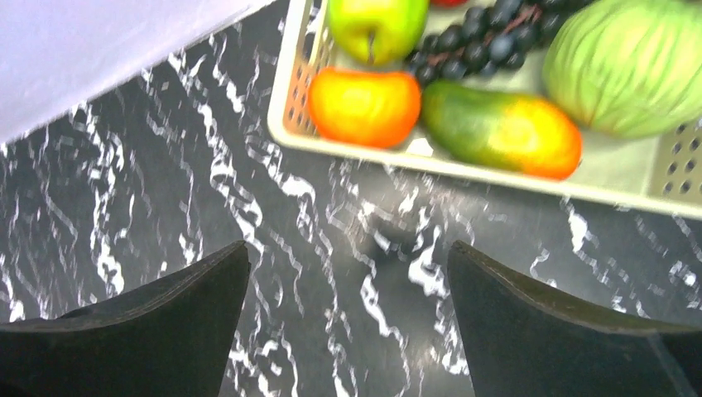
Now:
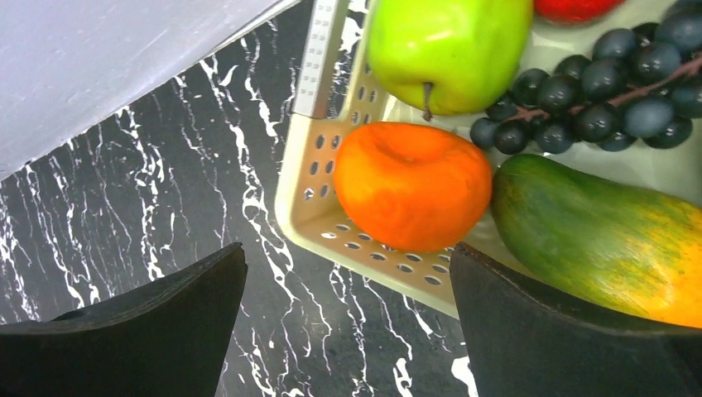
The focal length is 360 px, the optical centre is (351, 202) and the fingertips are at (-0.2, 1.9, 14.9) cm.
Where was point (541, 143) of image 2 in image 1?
[446, 75]
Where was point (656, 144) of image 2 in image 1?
[508, 68]
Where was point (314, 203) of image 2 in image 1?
[295, 121]
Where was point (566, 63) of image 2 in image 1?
[450, 28]
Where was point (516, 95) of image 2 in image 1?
[424, 50]
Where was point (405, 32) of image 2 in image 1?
out of view
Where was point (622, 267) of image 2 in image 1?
[505, 134]
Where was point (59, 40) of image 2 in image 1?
[46, 18]
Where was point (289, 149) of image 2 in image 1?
[278, 80]
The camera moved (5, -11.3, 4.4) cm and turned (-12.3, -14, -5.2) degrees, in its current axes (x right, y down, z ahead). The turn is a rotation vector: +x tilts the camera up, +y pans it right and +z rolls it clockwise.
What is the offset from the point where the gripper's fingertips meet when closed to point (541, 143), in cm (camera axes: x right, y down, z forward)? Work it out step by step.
In image 1: (446, 75)
Lens distortion: small
Corrected for the turn = (446, 75) rotated by (12.3, 14, 5.2) degrees = (585, -26)
Parallax in y = -26 - 143 = -169 px
Pixels from centre = -26 - 202 = -228 px
Depth = (focal length · move down - pixels from centre · move ahead) / parallax = (360 · (-11.3) - (-228) · 4.4) / (-169) = (-4068 - (-1003.2)) / (-169) = -3064.8 / (-169) = 18.1 cm
Right of the camera = (x - centre x) · depth / focal length = (541 - 351) · 18.1 / 360 = 9.6 cm
Down from the camera = (y - centre y) · depth / focal length = (143 - 202) · 18.1 / 360 = -3.0 cm
Offset = (right, down, depth) - fingertips = (9.6, -3.0, 18.1) - (-0.2, 1.9, 14.9) = (9.8, -4.9, 3.2) cm
Between the fingers? no
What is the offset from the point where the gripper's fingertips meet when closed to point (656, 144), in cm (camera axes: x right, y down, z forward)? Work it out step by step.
In image 1: (508, 68)
Lens distortion: small
Corrected for the turn = (508, 68) rotated by (12.3, 14, 5.2) degrees = (678, -39)
Parallax in y = -39 - 144 = -183 px
Pixels from centre = -39 - 202 = -241 px
Depth = (focal length · move down - pixels from centre · move ahead) / parallax = (360 · (-11.3) - (-241) · 4.4) / (-183) = (-4068 - (-1060.4)) / (-183) = -3007.6 / (-183) = 16.4 cm
Right of the camera ≈ 14.1 cm
Down from the camera ≈ -2.7 cm
Offset = (right, down, depth) - fingertips = (14.1, -2.7, 16.4) - (-0.2, 1.9, 14.9) = (14.3, -4.6, 1.5) cm
Between the fingers? no
